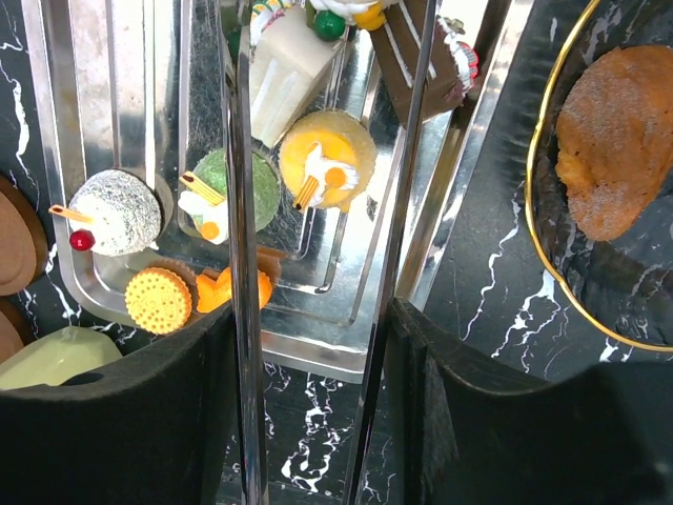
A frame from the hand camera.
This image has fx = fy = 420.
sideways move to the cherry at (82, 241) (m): 0.146 left
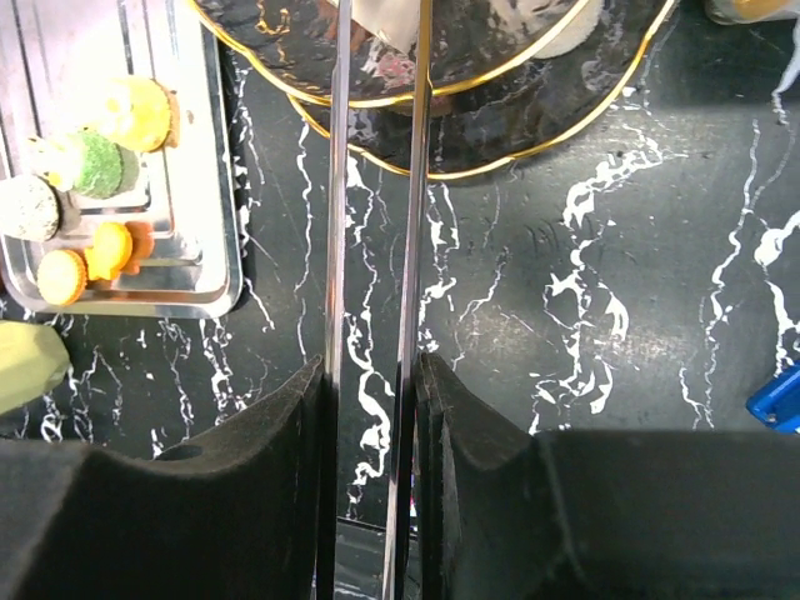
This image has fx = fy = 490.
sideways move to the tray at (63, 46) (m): 0.256 left
